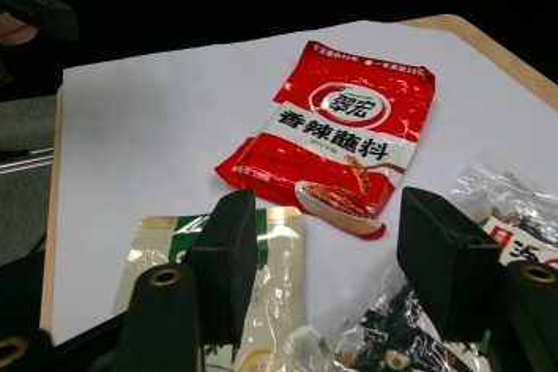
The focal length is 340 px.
**Imagine showing someone this image flipped left-to-right; which object would they see farther left, the red packet at column 320, row 159 or the green packet at column 166, row 232?**
The red packet

**Scanning the image right to left, which of the green packet at column 166, row 232 or the red packet at column 320, row 159 would the arm reach last?**
The green packet

